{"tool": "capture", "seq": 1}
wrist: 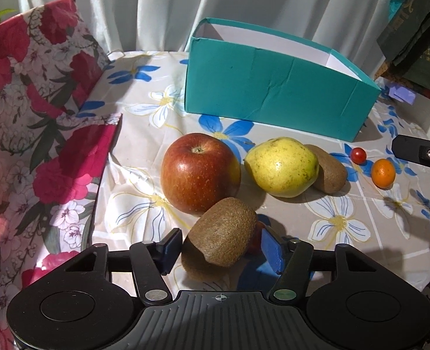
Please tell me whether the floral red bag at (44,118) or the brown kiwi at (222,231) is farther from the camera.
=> The floral red bag.
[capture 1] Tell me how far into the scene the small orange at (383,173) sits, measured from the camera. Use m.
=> 0.240 m.
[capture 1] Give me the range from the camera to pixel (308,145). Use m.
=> 0.234 m.
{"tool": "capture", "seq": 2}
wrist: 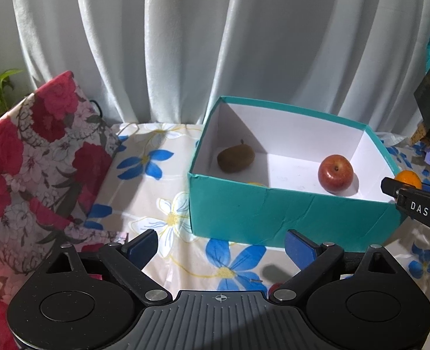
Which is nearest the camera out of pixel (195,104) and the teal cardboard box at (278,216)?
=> The teal cardboard box at (278,216).
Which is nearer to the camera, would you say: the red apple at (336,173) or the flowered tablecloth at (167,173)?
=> The red apple.
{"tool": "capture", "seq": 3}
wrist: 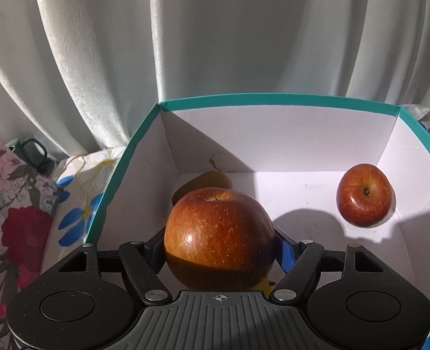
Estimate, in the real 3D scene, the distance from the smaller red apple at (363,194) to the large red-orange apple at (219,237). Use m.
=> 0.164 m.
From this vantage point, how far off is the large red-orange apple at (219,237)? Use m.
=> 0.098 m.
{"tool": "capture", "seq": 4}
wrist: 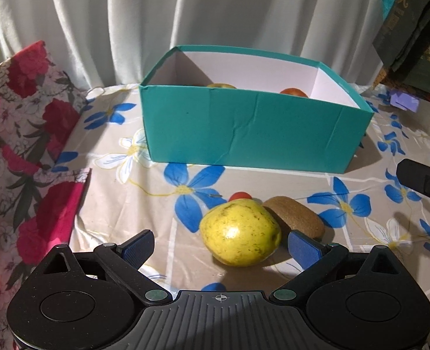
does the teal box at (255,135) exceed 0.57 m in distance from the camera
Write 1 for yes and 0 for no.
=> 0
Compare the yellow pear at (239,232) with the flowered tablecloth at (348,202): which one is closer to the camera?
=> The yellow pear.
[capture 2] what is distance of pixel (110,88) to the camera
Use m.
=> 0.399 m.
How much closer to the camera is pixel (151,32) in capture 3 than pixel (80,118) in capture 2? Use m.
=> 0.090 m.
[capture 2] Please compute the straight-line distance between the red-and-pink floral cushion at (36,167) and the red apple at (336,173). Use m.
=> 0.456 m.
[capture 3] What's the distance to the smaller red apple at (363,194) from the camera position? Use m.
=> 0.177 m.
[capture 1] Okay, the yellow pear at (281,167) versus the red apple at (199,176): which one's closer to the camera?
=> The red apple.
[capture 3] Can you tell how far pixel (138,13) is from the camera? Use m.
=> 0.206 m.
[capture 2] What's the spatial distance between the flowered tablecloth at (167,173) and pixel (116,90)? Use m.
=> 0.226 m.
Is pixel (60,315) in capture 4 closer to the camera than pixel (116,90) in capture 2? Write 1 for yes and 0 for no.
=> 1
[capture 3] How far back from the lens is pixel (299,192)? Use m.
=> 0.245 m.
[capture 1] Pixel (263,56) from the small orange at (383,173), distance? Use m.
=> 0.226 m.
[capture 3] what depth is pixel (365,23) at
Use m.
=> 0.237 m.
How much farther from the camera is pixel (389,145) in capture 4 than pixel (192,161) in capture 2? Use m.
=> 0.134 m.
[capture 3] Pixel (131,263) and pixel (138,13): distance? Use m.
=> 0.276 m.
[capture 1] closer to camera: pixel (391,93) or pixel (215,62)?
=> Pixel (215,62).
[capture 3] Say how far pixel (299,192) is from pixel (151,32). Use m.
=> 0.270 m.
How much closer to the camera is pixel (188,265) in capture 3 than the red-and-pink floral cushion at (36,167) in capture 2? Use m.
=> 0.131 m.
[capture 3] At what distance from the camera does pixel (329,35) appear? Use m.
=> 0.260 m.
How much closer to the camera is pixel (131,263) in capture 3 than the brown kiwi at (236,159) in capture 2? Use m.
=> 0.280 m.
